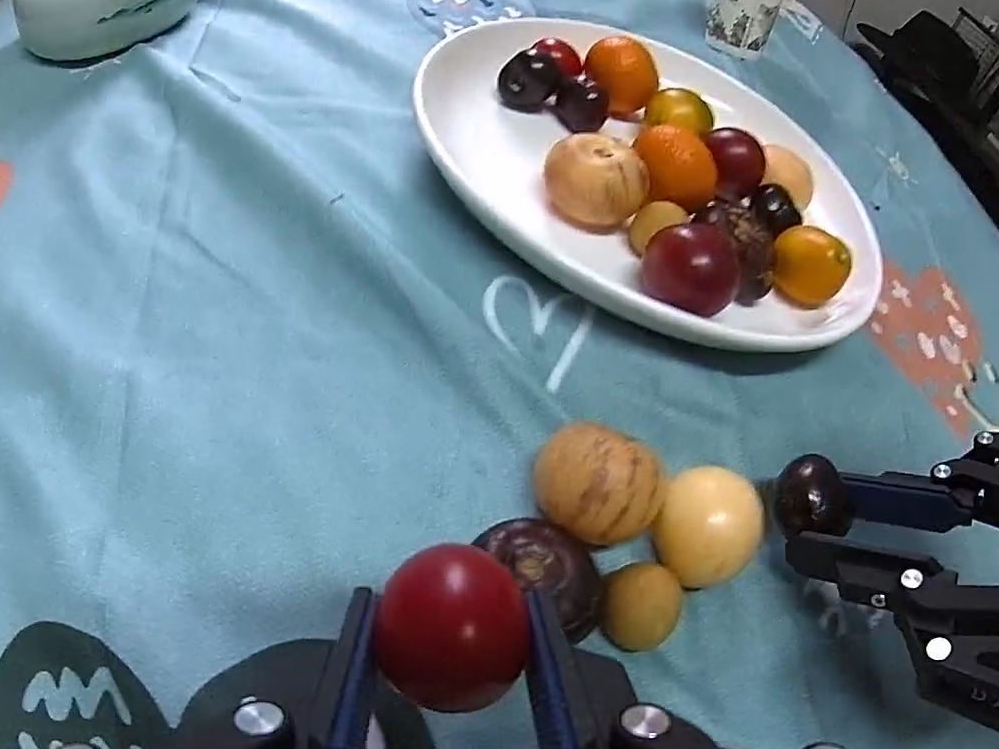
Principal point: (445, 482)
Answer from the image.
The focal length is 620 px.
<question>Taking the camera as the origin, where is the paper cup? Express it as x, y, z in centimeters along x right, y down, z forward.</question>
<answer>(24.3, -35.8, 36.3)</answer>
